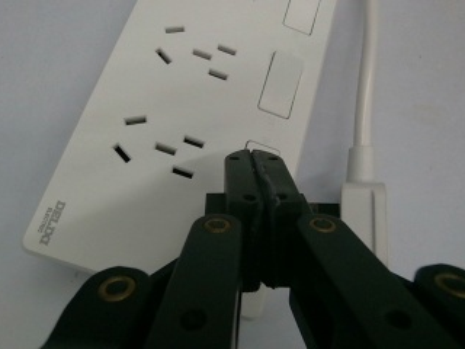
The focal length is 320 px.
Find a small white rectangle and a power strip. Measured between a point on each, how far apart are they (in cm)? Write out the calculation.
Small white rectangle: pixel (284, 73), depth ≈ 13.5 cm
Power strip: pixel (207, 86), depth ≈ 12.8 cm
Difference in the image plane ≈ 3.3 cm
Depth difference = 13.5 - 12.8 = 0.7 cm
Distance = sqrt(difference in the image plane^2 + depth difference^2) = sqrt(3.3^2 + 0.7^2) = 3.4 cm
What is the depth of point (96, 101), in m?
0.119
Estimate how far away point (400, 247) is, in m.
0.152
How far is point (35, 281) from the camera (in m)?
0.122
